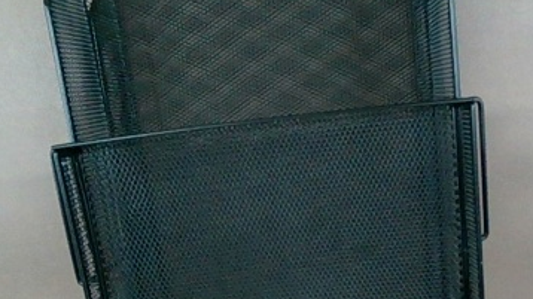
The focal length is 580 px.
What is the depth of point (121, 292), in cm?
40.3
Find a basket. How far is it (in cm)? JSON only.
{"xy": [279, 268], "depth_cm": 49.2}
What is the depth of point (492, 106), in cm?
47.9
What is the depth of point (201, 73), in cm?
46.9
